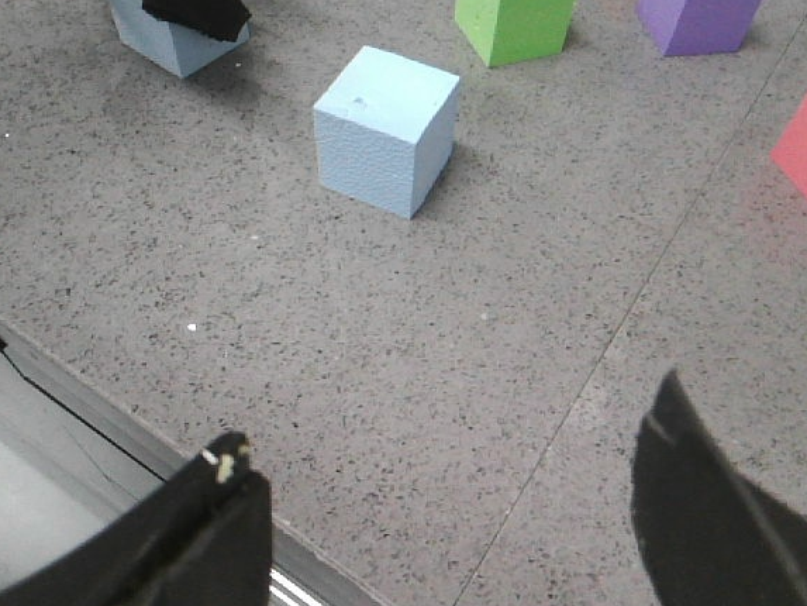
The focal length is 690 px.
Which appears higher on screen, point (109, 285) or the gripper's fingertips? point (109, 285)
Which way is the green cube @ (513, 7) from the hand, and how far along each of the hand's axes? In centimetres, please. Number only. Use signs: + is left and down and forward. [-4.7, -8.2, 39.4]
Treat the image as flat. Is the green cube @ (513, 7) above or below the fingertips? above
